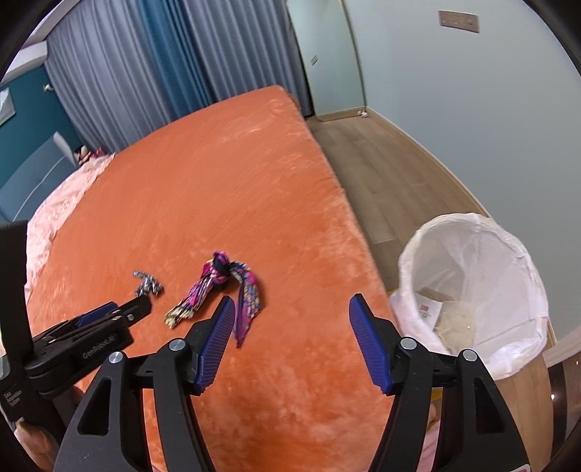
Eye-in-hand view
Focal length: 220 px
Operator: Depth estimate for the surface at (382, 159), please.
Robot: That's 127.1 centimetres.
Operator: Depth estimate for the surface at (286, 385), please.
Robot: That's 21.8 centimetres.
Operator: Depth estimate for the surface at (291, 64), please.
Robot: That's 146.6 centimetres.
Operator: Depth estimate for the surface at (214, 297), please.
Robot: That's 31.6 centimetres.
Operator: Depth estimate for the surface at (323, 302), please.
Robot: That's 27.7 centimetres.
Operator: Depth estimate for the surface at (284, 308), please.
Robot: That's 28.3 centimetres.
